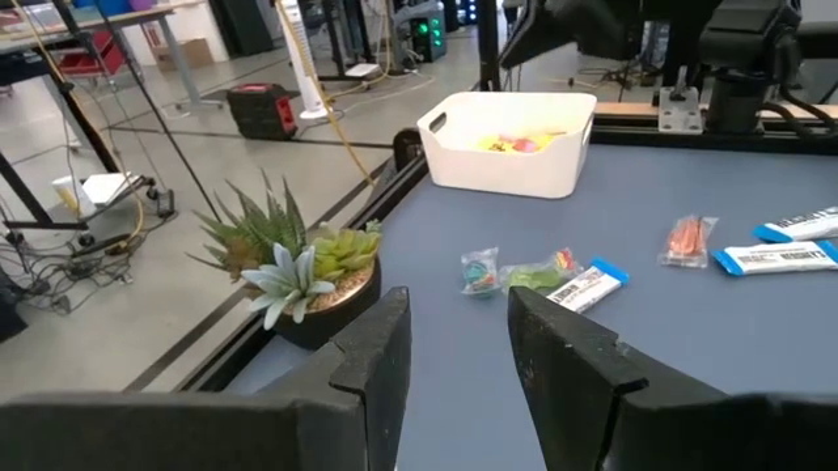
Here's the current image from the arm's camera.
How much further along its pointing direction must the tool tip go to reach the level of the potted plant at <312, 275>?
6.6 in.
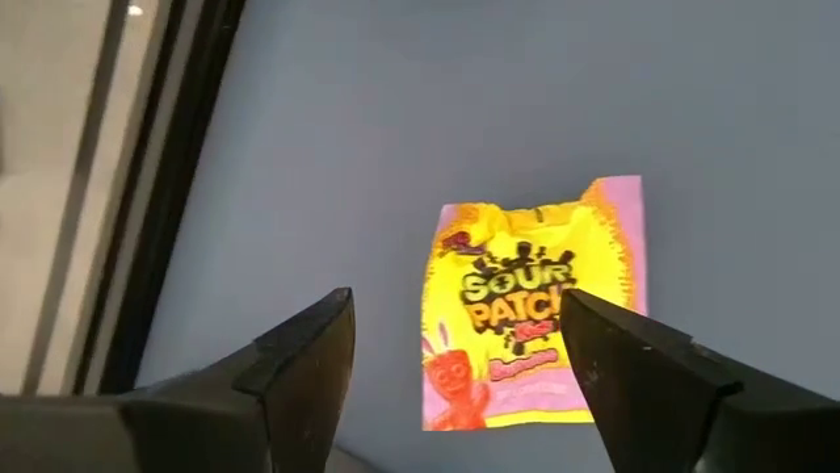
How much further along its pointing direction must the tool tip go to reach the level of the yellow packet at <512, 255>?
0.9 in.
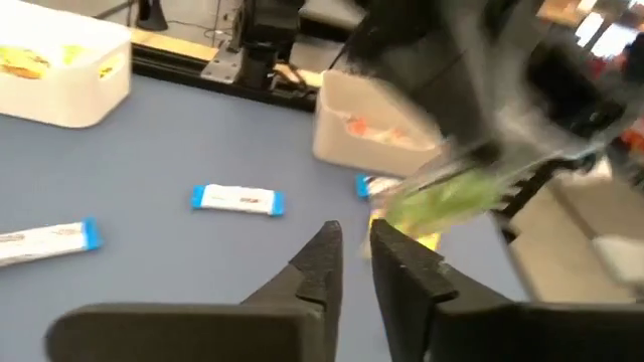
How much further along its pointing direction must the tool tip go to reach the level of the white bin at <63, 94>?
10.3 in.
